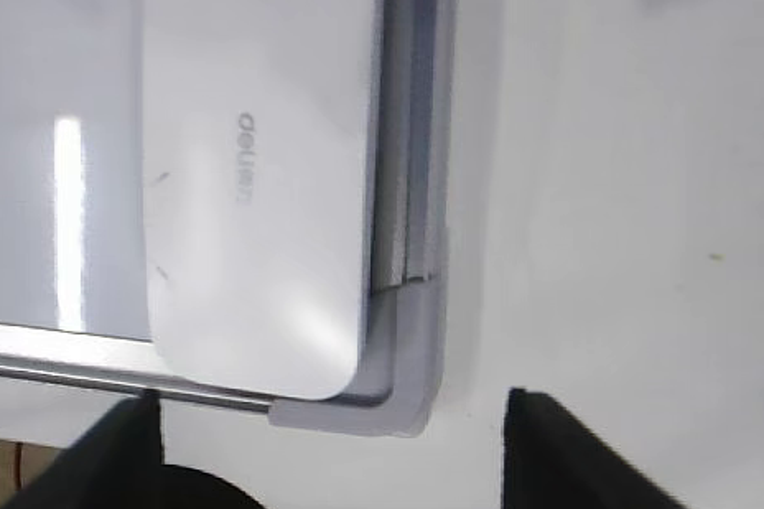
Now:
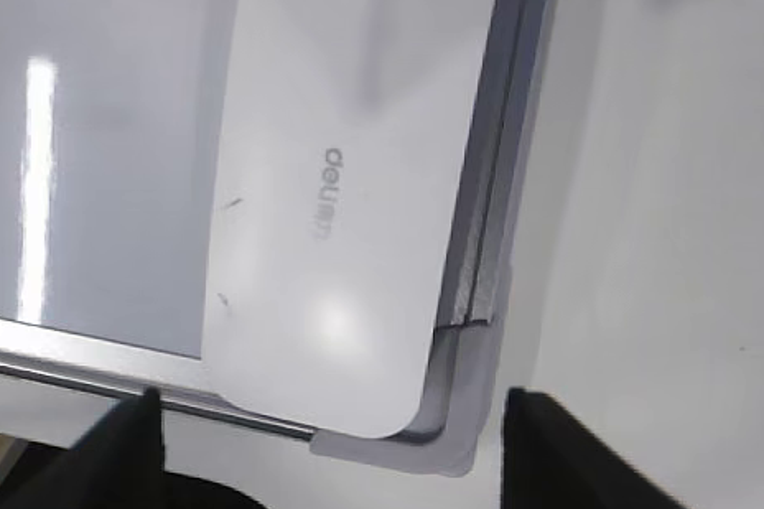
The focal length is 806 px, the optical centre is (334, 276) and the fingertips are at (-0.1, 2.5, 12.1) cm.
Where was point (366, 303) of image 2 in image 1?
[296, 266]
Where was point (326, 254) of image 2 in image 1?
[251, 219]
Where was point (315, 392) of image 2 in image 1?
[259, 359]
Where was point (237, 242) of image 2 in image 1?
[169, 216]
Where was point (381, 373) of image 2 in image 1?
[316, 332]
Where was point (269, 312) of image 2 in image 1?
[206, 282]
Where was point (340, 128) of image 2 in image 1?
[246, 93]
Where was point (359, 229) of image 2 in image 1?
[278, 191]
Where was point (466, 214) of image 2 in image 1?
[391, 174]
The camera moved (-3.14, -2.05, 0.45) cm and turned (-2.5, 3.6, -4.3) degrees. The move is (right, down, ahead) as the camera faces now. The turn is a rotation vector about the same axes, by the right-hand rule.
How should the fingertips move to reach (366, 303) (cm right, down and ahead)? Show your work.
In image 1: (296, 266)
Lens distortion: small
With the camera's turn undone = (296, 266) rotated by (2.5, -3.6, 4.3) degrees = (247, 226)
Disparity in x = 247 - 366 = -119 px
Pixels from centre = 247 - 334 = -87 px
Depth = (focal length · move right - pixels from centre · move ahead) / disparity = (806 · (-3.14) - (-87) · 0.45) / (-119) = (-2530.84 - (-39.15)) / (-119) = -2491.69 / (-119) = 20.9 cm
Right of the camera = (x - centre x) · depth / focal length = (366 - 334) · 20.9 / 806 = 0.8 cm
Down from the camera = (y - centre y) · depth / focal length = (303 - 276) · 20.9 / 806 = 0.7 cm
From the fingertips = (right, down, depth) - fingertips = (0.8, 0.7, 20.9) - (-0.1, 2.5, 12.1) = (0.9, -1.8, 8.8) cm
Between the fingers? no
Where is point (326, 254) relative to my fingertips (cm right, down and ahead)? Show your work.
In image 1: (251, 219)
Lens distortion: small
With the camera's turn undone = (251, 219) rotated by (2.5, -3.6, 4.3) degrees = (205, 175)
Disparity in x = 205 - 326 = -121 px
Pixels from centre = 205 - 334 = -129 px
Depth = (focal length · move right - pixels from centre · move ahead) / disparity = (806 · (-3.14) - (-129) · 0.45) / (-121) = (-2530.84 - (-58.05)) / (-121) = -2472.79 / (-121) = 20.4 cm
Right of the camera = (x - centre x) · depth / focal length = (326 - 334) · 20.4 / 806 = -0.2 cm
Down from the camera = (y - centre y) · depth / focal length = (254 - 276) · 20.4 / 806 = -0.6 cm
From the fingertips = (right, down, depth) - fingertips = (-0.2, -0.6, 20.4) - (-0.1, 2.5, 12.1) = (-0.1, -3.1, 8.3) cm
Between the fingers? no
